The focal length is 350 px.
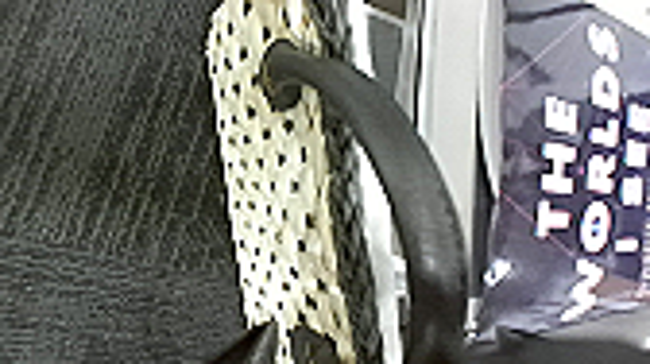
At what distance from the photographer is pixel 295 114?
5.97 inches

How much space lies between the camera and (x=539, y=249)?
0.147 meters

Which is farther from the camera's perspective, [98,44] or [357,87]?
[98,44]

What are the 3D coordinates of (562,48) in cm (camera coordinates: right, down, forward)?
(10.7, -6.3, 15.2)

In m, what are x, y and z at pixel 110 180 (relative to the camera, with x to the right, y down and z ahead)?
(-0.141, -0.008, 0.232)

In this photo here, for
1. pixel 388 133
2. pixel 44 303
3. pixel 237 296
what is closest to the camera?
pixel 388 133

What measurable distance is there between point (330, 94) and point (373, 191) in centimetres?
4.1

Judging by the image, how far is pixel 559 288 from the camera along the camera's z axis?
155 millimetres

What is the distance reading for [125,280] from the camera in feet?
0.781

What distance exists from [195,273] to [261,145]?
125 mm

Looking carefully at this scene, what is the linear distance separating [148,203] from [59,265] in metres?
0.064

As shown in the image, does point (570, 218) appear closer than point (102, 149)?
Yes

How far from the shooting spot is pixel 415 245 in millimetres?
78

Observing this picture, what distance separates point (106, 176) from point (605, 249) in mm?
292

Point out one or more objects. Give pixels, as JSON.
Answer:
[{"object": "printed packet", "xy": [582, 176]}]

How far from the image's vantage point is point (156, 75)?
243 millimetres

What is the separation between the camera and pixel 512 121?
0.447 feet

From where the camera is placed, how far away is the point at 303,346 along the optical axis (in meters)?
0.172
